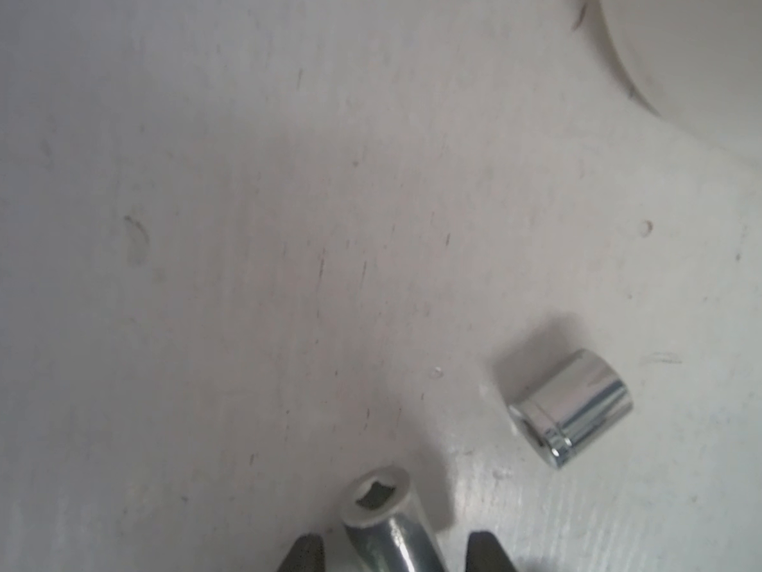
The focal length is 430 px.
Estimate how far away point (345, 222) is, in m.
0.091
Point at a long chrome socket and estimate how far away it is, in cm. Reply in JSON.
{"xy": [393, 546], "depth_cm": 8.9}
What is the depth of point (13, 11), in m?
0.075
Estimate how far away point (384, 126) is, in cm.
9.0
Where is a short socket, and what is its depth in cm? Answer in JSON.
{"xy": [569, 408], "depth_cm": 9.8}
